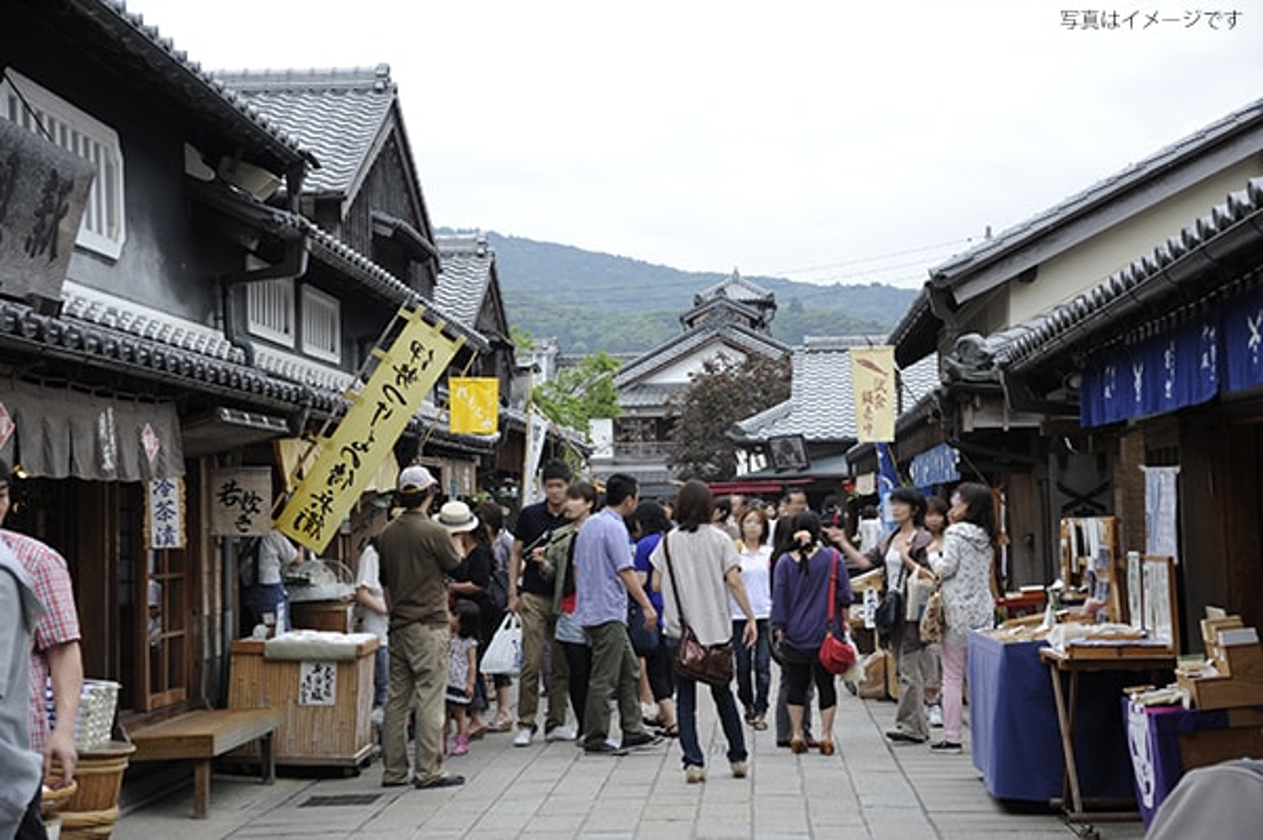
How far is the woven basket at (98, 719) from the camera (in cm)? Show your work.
Edges: (99, 680), (88, 749)
Actual span ≈ 39.3 cm
Span in the image = √((99 − 88)² + (749 − 680)²) = 70 px
Focal length ≈ 1580 px
Depth = focal length × actual span ÷ span in the image = 1580 × 39.3 ÷ 70 = 887.1 cm
